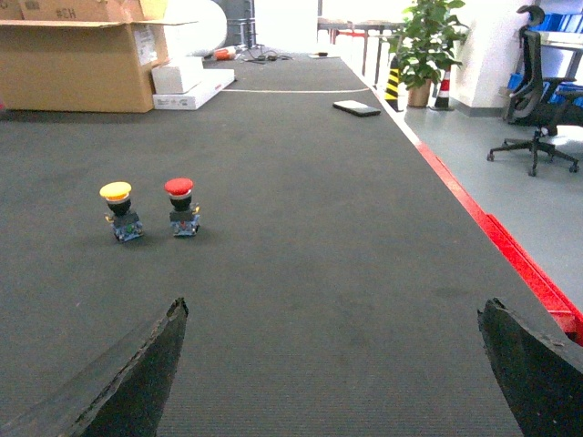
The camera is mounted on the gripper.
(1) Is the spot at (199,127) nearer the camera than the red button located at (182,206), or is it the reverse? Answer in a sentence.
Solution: That would be the red button located at (182,206).
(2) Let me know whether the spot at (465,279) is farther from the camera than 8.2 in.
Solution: yep
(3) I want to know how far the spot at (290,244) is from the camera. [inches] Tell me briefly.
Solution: 20.2 in from the camera.
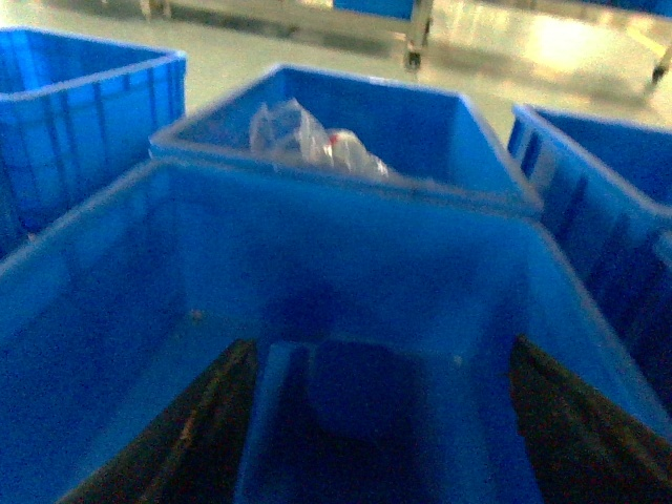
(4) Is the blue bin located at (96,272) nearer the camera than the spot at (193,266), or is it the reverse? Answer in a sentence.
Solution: That would be the blue bin located at (96,272).
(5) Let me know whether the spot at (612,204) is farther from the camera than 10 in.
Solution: yep
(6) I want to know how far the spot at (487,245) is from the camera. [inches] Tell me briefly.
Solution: 14.0 in from the camera.
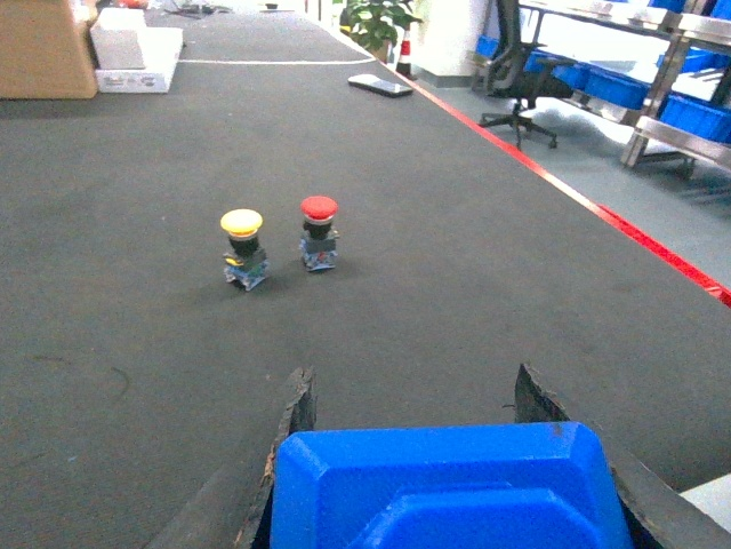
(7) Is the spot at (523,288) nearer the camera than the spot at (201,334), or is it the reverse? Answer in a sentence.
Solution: That would be the spot at (201,334).
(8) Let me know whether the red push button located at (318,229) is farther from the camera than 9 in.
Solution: yep
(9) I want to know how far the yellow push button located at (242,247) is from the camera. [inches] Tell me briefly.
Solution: 18.2 in from the camera.
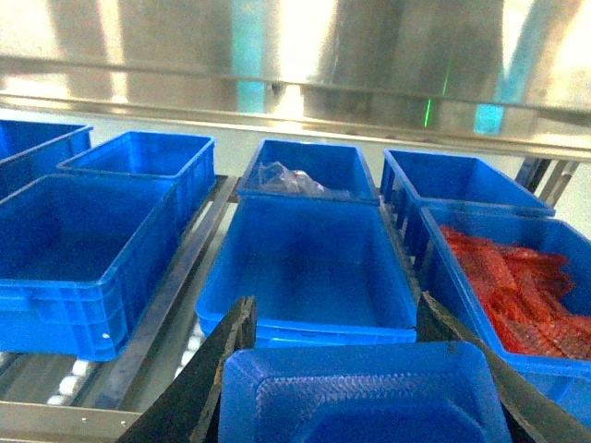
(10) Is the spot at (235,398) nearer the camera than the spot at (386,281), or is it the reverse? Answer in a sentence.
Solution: That would be the spot at (235,398).
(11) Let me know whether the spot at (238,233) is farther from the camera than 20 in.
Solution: yep
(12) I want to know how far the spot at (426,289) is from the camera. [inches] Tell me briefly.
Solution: 33.0 in from the camera.
